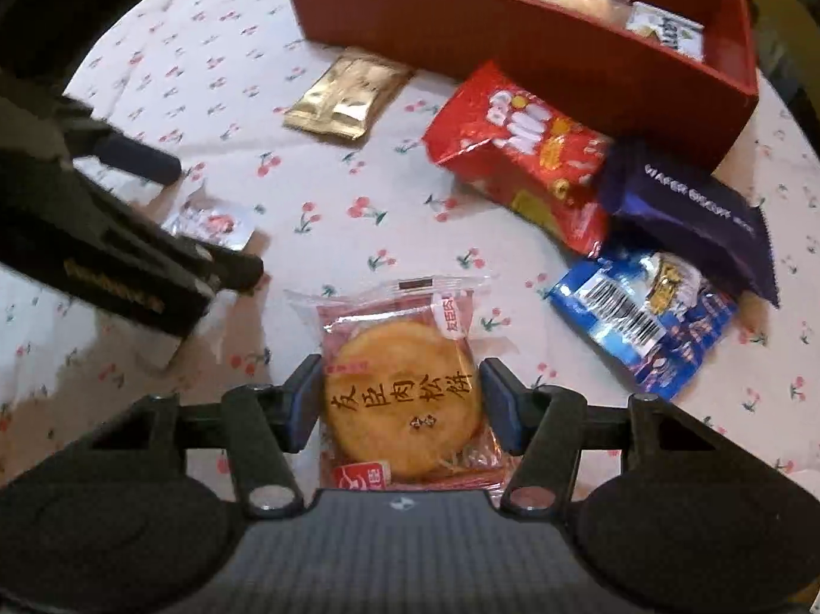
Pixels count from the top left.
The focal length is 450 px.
- Imagine sliding the round golden cake near (402, 388) to where the red packet near (521, 152) is: how far left/right, up/down and forward/back does it go, by the camera's axes?
A. right by 5.3 centimetres, down by 8.7 centimetres, forward by 6.2 centimetres B. left by 5.3 centimetres, down by 8.7 centimetres, forward by 6.2 centimetres C. left by 5.3 centimetres, up by 8.7 centimetres, forward by 6.2 centimetres D. right by 5.3 centimetres, up by 8.7 centimetres, forward by 6.2 centimetres
- D.
- Is the red box near (617, 82) located up or down from the round golden cake, as seen in the picture?
A. down B. up
- B.
- I need the image direction: is the purple wafer biscuit packet near (700, 219) up or down from the red box near (617, 82) in this shot?
A. down B. up
- A.
- Imagine someone sliding the red box near (617, 82) over to the gold snack packet near (345, 101). Right or left, in the image?
A. left B. right
- A.
- in the frame, does the gold snack packet near (345, 101) sit left or right of the purple wafer biscuit packet near (700, 219)?
A. right B. left
- B.
- Is the red box near (617, 82) supposed to come closer to the camera or go farther from the camera to get to the round golden cake?
A. farther B. closer
- B.
- Can you tell me if the round golden cake is narrow enough for a gripper that opens to 3 centimetres?
A. No B. Yes
- A.
- Down or up in the picture: which way must the round golden cake go to end up at the gold snack packet near (345, 101)?
A. down B. up
- B.
